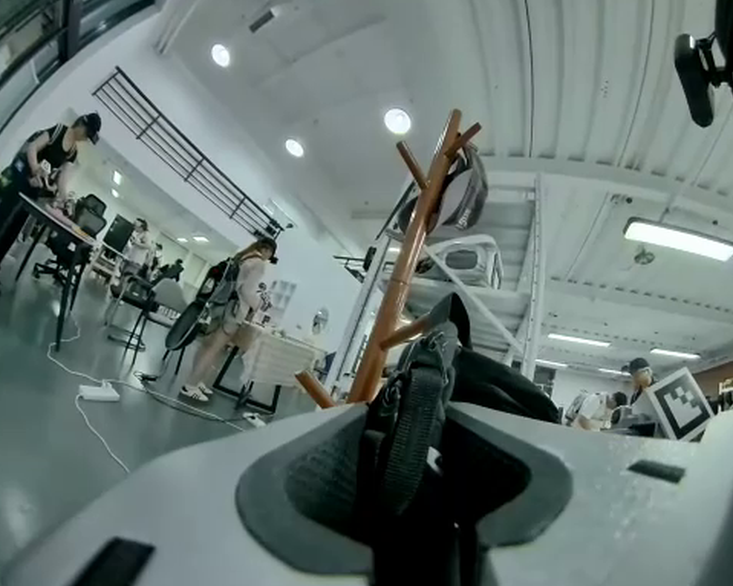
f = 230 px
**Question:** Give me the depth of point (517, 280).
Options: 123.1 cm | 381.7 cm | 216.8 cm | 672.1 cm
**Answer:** 123.1 cm

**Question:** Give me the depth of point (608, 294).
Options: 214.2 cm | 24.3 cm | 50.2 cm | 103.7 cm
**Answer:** 214.2 cm

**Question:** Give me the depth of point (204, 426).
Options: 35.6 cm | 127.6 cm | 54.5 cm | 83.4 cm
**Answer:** 127.6 cm

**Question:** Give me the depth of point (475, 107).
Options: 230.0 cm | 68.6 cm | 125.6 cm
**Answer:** 125.6 cm

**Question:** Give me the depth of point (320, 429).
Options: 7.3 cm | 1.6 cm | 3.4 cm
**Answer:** 7.3 cm

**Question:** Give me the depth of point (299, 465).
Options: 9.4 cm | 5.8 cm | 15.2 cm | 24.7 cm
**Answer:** 5.8 cm

